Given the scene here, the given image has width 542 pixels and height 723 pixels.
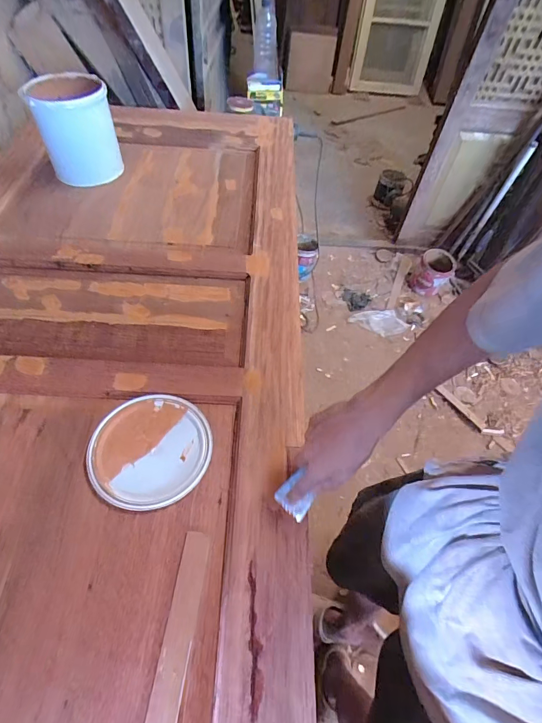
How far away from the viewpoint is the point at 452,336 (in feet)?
1.36

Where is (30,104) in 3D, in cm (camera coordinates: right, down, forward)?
(-53.9, -57.3, 82.7)

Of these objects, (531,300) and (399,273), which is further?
(399,273)

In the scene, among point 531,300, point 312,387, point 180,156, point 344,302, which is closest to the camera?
point 531,300

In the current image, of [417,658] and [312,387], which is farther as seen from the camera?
[312,387]

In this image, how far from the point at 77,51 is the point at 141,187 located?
3.216ft

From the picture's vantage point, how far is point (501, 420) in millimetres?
1663

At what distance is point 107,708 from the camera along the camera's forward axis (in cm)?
37.6

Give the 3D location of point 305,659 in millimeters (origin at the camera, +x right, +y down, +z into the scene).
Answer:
(38, 336, 411)

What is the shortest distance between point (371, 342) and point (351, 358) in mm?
181

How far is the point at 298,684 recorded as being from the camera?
396 mm

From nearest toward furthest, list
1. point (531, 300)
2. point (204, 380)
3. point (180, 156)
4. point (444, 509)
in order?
point (531, 300), point (444, 509), point (204, 380), point (180, 156)

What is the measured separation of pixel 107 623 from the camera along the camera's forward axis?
0.42 meters

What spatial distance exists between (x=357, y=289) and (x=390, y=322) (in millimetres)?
294

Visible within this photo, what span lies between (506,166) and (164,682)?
2.58 metres

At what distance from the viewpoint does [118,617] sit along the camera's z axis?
0.42m

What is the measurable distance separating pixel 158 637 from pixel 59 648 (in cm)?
11.0

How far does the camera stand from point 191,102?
161.2 centimetres

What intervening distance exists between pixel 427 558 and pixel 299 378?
30.8 cm

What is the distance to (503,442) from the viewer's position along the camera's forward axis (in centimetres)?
162.9

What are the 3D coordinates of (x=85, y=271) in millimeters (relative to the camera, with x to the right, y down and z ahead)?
(-395, -189, 776)

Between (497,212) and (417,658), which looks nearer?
(417,658)

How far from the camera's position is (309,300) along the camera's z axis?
2043mm
